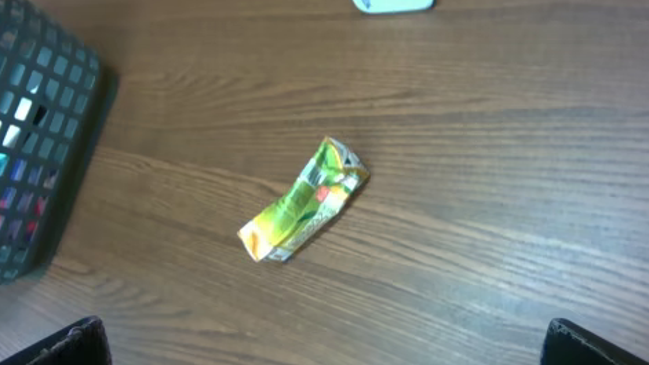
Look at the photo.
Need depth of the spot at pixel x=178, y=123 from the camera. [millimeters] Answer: 591
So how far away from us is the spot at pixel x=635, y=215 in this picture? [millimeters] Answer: 346
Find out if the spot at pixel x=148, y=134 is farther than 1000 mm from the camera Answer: no
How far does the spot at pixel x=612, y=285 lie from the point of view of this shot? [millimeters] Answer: 340
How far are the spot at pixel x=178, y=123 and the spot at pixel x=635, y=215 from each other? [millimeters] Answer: 511
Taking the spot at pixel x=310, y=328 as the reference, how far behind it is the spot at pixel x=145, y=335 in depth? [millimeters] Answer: 86
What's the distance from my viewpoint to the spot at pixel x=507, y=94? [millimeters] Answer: 413
